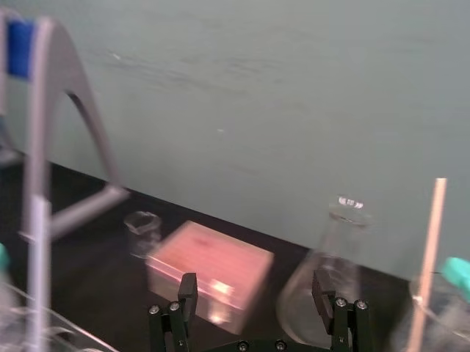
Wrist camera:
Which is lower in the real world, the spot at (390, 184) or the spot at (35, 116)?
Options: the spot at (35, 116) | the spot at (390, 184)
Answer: the spot at (390, 184)
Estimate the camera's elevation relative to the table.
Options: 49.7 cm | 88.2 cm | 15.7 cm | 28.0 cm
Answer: 28.0 cm
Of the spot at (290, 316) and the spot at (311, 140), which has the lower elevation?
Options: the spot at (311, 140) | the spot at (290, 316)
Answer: the spot at (290, 316)
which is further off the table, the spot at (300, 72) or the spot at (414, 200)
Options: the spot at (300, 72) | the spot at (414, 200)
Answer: the spot at (300, 72)
